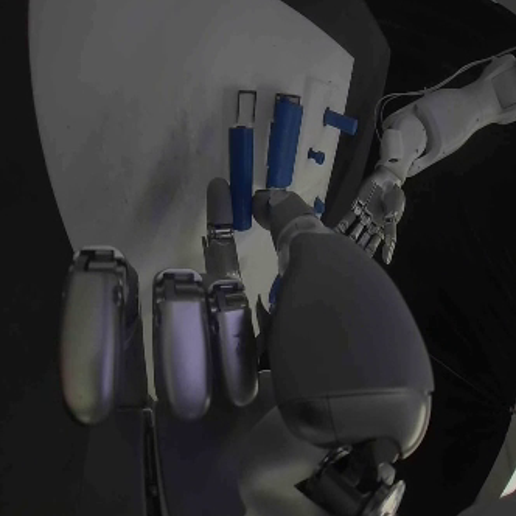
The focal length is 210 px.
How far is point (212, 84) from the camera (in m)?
0.12
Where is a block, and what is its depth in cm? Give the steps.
Location: (285, 139)
Edge pixels: (268, 139), (298, 143)
Size in the image = sqrt((298 - 268)^2 + (143 - 139)^2) = 30 px
True size ≈ 2.5 cm
Depth = focal length * true size / size in the image = 210 * 2.5 / 30 = 17.5 cm
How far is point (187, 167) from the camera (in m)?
0.13
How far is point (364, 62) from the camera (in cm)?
31.0
